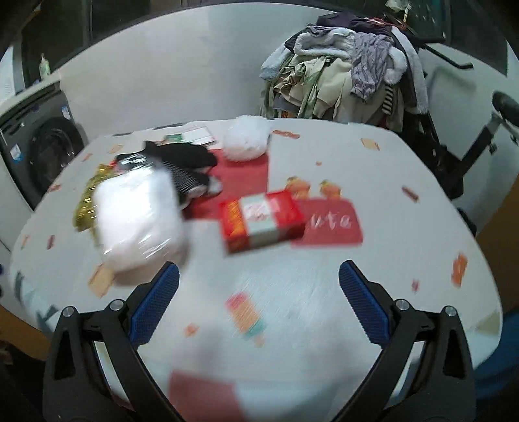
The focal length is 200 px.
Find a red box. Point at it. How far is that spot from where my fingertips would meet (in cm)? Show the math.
Where the fingertips would meet: at (261, 263), depth: about 12.9 cm
Red box: at (261, 220), depth: about 20.9 cm
Forward = object depth - fingertip depth = 20.9 - 12.9 = 8.0 cm
Right of the fingertips: about 0.1 cm
Down from the fingertips: about -2.4 cm
Total distance = sqrt(forward^2 + right^2 + down^2) = sqrt(8.0^2 + 0.1^2 + (-2.4)^2) = 8.4 cm
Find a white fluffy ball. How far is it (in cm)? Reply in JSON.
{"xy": [246, 138], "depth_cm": 30.8}
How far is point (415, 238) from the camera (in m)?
0.203
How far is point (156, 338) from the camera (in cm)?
14.2
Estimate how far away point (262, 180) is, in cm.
29.3
